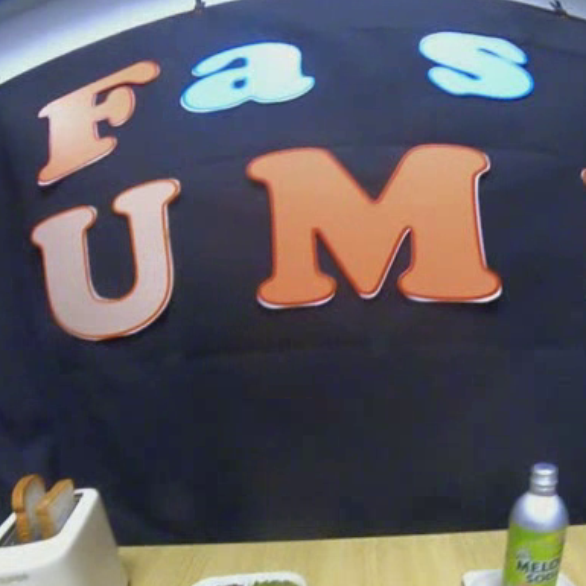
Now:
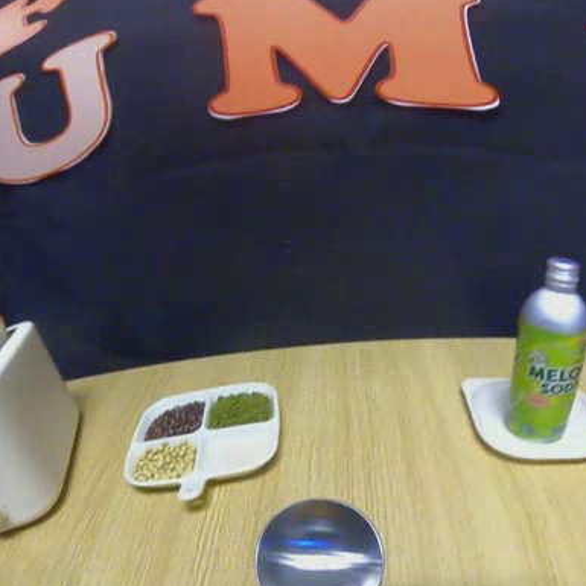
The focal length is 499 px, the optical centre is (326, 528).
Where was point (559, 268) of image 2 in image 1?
[540, 475]
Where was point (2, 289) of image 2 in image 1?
[55, 441]
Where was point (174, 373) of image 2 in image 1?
[214, 554]
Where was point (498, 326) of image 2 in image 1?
[496, 519]
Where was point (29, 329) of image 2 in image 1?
[95, 496]
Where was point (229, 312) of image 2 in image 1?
[263, 501]
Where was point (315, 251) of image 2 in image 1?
[341, 452]
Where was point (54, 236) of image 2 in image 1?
[114, 407]
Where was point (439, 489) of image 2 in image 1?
out of view
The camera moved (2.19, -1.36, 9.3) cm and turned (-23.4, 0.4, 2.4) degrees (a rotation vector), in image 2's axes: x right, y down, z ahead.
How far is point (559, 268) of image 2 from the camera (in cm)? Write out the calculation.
In image 1: (540, 475)
Lens distortion: too large to triangulate
Estimated depth ≈ 30.7 cm
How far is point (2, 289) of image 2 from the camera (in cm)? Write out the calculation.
In image 1: (55, 441)
Lens distortion: too large to triangulate
Estimated depth ≈ 63.0 cm
